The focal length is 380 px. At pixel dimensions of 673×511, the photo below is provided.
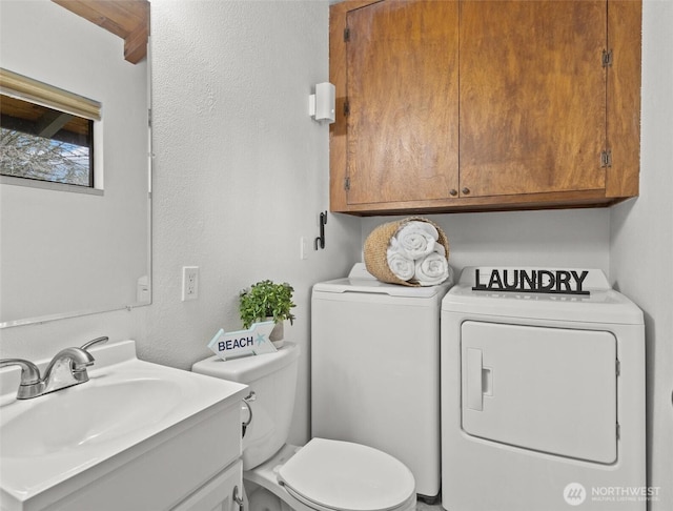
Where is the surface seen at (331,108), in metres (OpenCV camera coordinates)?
(-0.03, -0.78, 2.04)

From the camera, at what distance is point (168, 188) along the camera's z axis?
1.25 m

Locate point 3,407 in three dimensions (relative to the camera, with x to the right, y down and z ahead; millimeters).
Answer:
(-710, 324, 820)

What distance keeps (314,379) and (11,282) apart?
54.2 inches

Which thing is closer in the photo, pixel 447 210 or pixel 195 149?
pixel 195 149

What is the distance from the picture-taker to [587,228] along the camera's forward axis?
6.66 feet

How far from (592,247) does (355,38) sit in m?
1.70

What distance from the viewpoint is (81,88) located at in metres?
1.03

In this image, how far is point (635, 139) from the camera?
1568 millimetres

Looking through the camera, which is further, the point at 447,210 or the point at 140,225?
the point at 447,210

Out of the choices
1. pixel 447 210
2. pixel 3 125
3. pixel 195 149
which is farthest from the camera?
pixel 447 210

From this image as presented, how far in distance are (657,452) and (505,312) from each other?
0.65 m

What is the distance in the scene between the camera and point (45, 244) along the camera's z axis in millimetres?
952

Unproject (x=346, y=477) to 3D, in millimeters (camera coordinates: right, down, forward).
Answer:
(33, 740, 1280)

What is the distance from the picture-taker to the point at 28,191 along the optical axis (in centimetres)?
92

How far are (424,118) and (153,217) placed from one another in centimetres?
140

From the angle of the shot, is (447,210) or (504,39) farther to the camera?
(447,210)

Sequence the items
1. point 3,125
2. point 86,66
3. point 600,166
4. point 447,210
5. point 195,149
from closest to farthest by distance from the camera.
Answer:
point 3,125, point 86,66, point 195,149, point 600,166, point 447,210

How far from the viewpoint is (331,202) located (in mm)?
2205

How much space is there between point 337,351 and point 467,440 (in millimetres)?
685

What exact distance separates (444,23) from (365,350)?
5.41 ft

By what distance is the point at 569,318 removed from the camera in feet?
4.79

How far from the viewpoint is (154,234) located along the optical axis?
1.21 m
